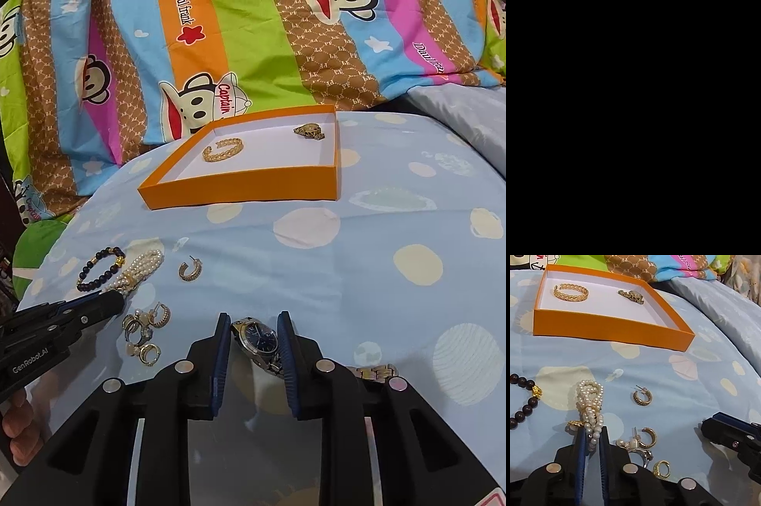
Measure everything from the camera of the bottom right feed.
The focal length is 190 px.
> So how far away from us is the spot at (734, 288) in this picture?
1.036 metres
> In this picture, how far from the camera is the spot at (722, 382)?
0.259 metres
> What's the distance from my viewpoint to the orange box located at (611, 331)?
0.205 metres
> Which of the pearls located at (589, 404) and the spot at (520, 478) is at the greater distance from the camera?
the pearls located at (589, 404)
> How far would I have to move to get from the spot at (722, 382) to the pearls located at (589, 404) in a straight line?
0.206 metres
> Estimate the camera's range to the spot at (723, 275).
0.951 metres
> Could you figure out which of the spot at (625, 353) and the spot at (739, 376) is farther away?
the spot at (739, 376)
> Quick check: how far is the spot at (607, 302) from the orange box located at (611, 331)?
0.118 metres
